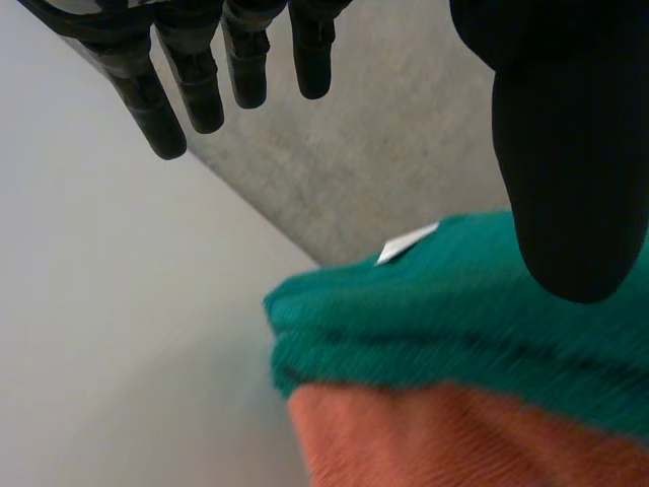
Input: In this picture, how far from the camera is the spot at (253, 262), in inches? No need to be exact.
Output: 18 inches
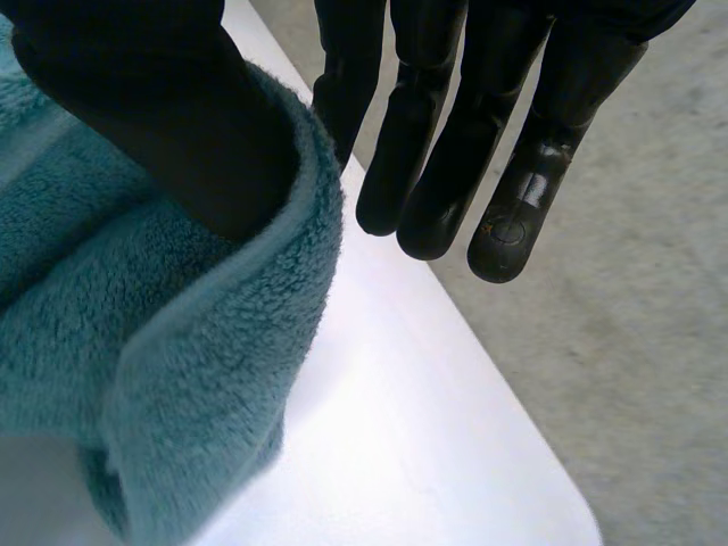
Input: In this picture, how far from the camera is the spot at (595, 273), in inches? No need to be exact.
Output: 24 inches
